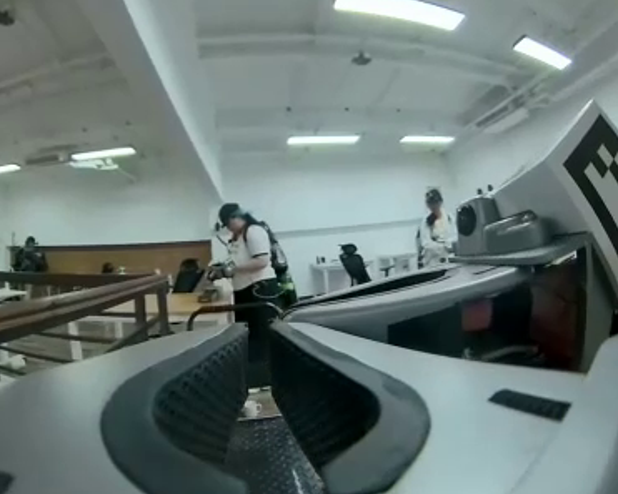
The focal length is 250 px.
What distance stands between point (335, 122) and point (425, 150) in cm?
300.9

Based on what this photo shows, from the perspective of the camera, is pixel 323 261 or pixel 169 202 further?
pixel 323 261

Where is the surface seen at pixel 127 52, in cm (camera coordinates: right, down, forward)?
(-88.2, -95.9, 80.9)

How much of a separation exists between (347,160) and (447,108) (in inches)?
92.63

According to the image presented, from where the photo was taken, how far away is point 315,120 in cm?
418.2

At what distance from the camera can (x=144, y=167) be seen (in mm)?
4345

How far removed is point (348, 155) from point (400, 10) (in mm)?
4065

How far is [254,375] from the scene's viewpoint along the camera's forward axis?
4.178 feet

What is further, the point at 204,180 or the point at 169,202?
the point at 169,202

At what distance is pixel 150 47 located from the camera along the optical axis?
87.8cm

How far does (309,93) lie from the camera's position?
136.66 inches

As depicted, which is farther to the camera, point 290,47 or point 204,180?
point 204,180

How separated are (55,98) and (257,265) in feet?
12.368

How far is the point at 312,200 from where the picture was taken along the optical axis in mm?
5325

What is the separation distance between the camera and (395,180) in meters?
5.802

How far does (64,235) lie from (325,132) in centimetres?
591.0

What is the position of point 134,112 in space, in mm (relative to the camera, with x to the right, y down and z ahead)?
(-2625, -2004, 2874)

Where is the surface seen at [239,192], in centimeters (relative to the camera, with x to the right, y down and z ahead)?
(-141.3, -110.9, 491.7)

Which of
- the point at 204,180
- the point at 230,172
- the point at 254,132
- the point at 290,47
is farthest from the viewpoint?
the point at 230,172

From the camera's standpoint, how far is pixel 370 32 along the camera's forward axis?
2465 mm

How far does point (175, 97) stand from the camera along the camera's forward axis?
140.7 centimetres

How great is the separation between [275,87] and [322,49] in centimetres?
97.2

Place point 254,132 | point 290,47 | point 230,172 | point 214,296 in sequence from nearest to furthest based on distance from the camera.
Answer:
point 214,296
point 290,47
point 254,132
point 230,172
